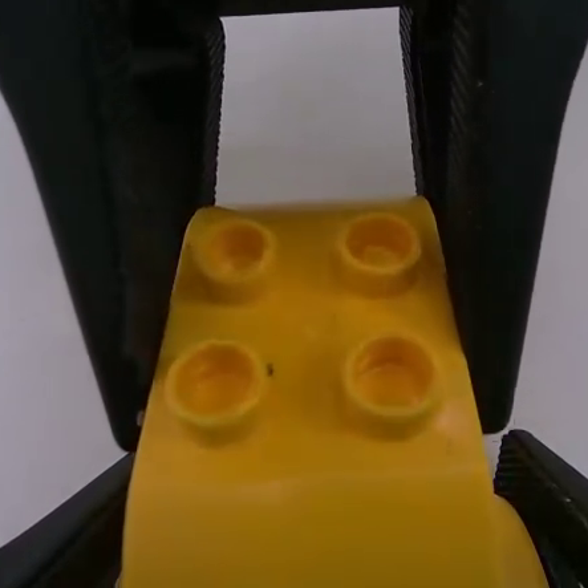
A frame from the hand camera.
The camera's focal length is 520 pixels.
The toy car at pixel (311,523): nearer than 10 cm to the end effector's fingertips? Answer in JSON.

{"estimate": true}

